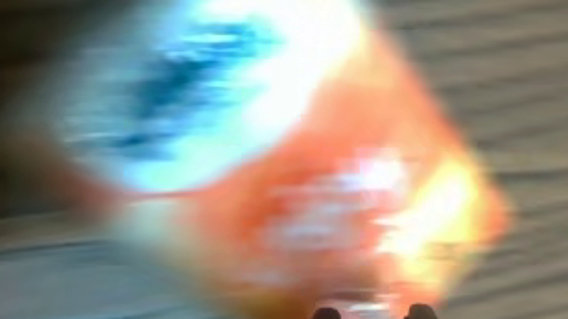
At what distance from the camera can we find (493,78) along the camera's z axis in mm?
131

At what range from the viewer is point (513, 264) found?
0.489 feet

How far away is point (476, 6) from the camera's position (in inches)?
4.92

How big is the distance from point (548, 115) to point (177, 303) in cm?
9.5

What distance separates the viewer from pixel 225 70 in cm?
10.4

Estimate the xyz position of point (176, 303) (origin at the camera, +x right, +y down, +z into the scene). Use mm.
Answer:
(-20, 28, 121)

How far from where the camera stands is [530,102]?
0.449 feet

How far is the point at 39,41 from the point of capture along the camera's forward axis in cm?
10.0

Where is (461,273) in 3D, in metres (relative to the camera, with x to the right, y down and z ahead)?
(0.044, 0.028, 0.143)

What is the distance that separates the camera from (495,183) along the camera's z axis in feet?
0.46

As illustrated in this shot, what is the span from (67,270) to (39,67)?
36mm

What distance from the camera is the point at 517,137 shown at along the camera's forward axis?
0.14 metres

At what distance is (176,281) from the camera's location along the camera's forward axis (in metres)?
0.12

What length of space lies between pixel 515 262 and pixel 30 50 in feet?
0.39

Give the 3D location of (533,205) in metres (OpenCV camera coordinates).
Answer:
(0.063, 0.012, 0.146)
